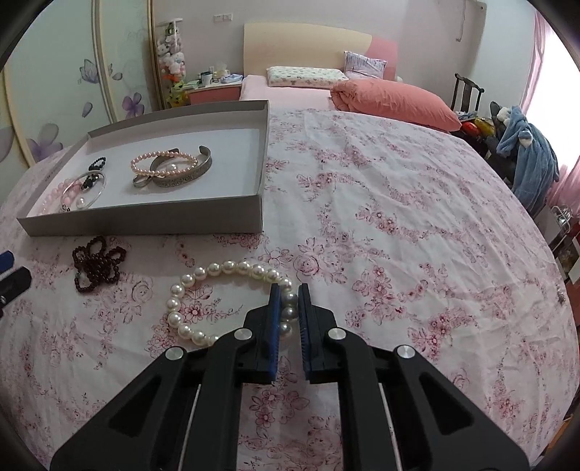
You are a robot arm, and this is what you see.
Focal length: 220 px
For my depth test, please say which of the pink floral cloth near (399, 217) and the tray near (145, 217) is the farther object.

The pink floral cloth

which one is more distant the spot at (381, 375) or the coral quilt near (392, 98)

The coral quilt near (392, 98)

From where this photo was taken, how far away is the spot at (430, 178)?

Roughly 22.5 cm

